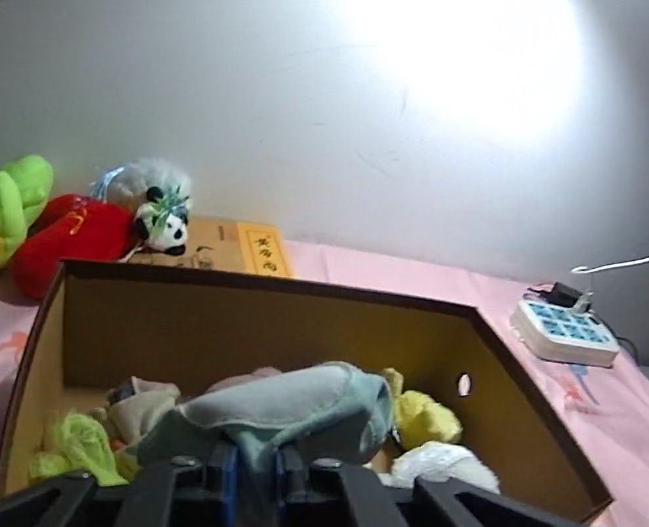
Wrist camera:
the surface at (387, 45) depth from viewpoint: 55.9 centimetres
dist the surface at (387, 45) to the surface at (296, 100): 13.4 centimetres
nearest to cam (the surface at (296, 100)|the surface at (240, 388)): The surface at (240, 388)
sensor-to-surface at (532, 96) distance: 63.4 centimetres
